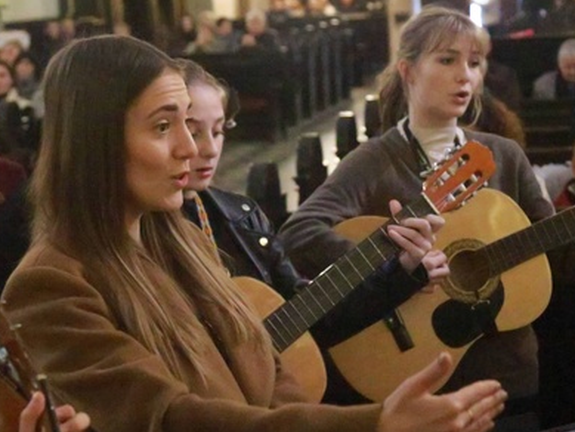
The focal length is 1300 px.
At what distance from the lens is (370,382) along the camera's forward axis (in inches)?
125

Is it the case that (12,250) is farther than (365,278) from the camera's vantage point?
Yes

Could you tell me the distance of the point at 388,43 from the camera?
810 inches

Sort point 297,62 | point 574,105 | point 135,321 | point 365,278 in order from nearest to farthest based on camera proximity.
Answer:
point 135,321 → point 365,278 → point 574,105 → point 297,62

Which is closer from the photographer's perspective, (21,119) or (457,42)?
(457,42)

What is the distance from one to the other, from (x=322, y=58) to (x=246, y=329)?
44.9ft

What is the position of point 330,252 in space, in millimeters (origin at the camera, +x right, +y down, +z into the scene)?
(100, 85, 3043)

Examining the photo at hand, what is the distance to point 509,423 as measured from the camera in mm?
3015

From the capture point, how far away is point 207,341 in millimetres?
1862

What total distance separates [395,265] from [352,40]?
49.9 feet

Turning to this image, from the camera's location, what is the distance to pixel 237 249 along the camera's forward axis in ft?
9.01

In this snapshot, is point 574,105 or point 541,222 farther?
point 574,105

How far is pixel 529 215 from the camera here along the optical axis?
10.4 feet

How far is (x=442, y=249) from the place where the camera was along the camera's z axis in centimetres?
316

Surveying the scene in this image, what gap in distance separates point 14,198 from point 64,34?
11287 mm

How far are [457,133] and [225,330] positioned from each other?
4.52ft

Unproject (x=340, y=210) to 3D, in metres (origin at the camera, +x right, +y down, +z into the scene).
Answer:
(0.13, -0.01, 3.17)

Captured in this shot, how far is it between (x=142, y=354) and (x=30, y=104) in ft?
23.8

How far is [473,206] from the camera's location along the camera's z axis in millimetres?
3132

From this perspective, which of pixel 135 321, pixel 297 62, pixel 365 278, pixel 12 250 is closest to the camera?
pixel 135 321

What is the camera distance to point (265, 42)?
543 inches

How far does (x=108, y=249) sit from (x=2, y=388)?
0.35 metres

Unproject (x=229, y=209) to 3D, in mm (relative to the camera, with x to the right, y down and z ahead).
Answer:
(-123, -14, 2750)
